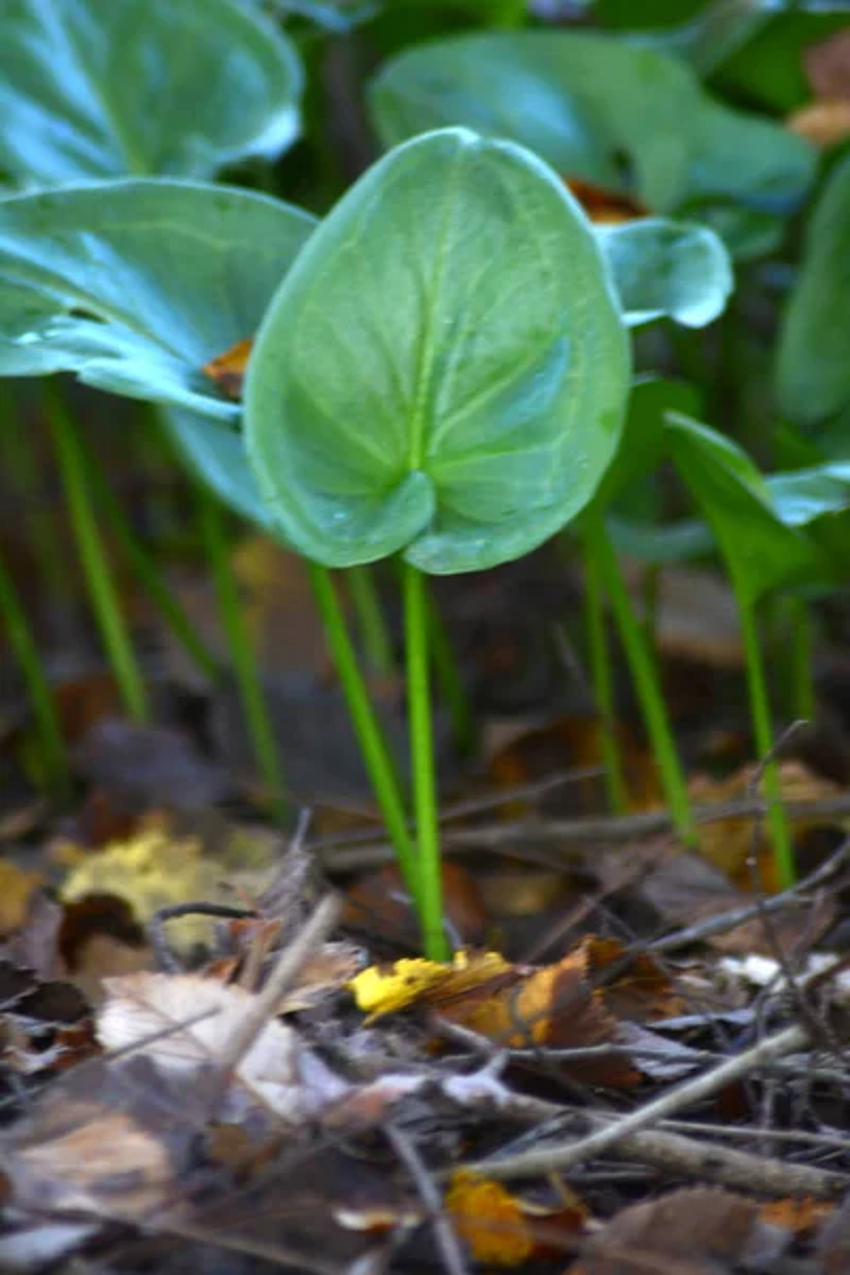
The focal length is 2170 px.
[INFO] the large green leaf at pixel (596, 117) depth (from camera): 738 mm.
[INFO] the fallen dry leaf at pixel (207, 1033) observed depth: 472 mm.
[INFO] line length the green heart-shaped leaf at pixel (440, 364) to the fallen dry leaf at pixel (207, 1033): 174 mm.
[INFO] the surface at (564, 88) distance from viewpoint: 739 mm.
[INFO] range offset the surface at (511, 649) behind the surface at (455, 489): 359 mm.
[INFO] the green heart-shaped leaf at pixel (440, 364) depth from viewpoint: 537 mm.
